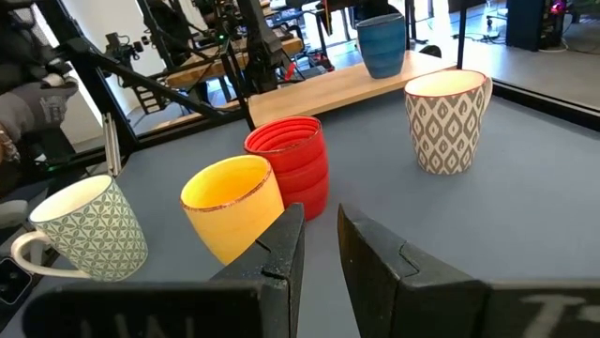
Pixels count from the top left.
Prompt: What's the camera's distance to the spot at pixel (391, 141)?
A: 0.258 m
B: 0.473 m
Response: B

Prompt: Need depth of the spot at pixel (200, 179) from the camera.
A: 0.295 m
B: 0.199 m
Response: A

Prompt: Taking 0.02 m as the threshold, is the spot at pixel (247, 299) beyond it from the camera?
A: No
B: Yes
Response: B

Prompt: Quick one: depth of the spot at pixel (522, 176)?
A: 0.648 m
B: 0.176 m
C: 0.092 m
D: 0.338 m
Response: D

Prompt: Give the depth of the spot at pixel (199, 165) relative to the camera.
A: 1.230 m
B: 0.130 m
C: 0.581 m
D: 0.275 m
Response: C

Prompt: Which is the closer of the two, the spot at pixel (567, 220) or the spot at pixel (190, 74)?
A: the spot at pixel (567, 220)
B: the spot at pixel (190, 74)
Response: A

